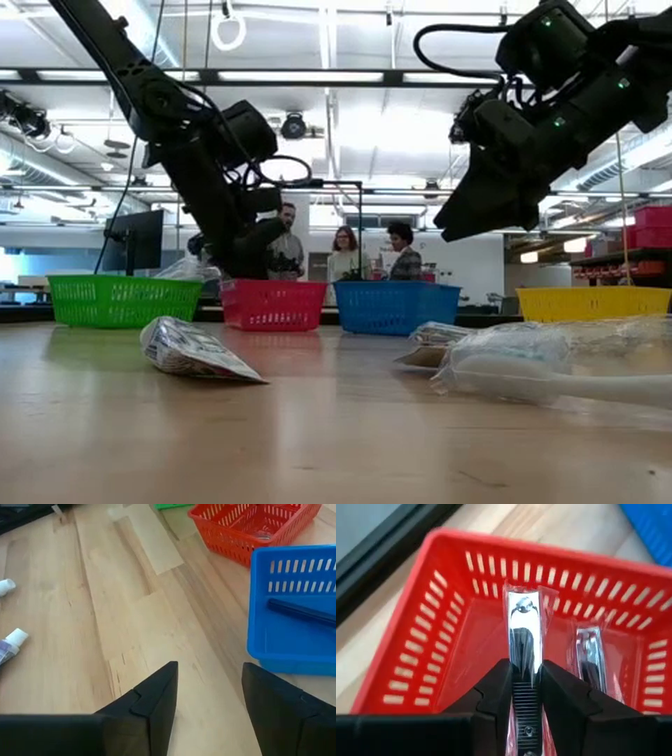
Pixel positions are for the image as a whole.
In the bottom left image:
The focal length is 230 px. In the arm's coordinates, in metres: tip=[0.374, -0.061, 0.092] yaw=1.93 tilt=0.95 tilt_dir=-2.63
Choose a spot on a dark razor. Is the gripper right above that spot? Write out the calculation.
Dark razor: pixel (335, 624)
Going straight down, the gripper lands at: (231, 716)
Offset right in the image ≈ 0.102 m
Offset up in the image ≈ 0.073 m
Image right, in the arm's axes = (cos(yaw), sin(yaw)) = (cos(1.93), sin(1.93)) = (-0.352, 0.936)
Image up, in the arm's axes = (-sin(yaw), cos(yaw)) = (-0.936, -0.352)
Move = offset right × image right + offset up × image up = 0.102 × (-0.352, 0.936) + 0.073 × (-0.936, -0.352) = (-0.104, 0.070) m
New position = tip + move = (0.374, -0.061) + (-0.104, 0.070) = (0.270, 0.009) m
Length of the move = √((-0.104)² + 0.070²) = 0.125 m
Lined up (within 0.02 m)? 0.125 ≥ 0.02, so no
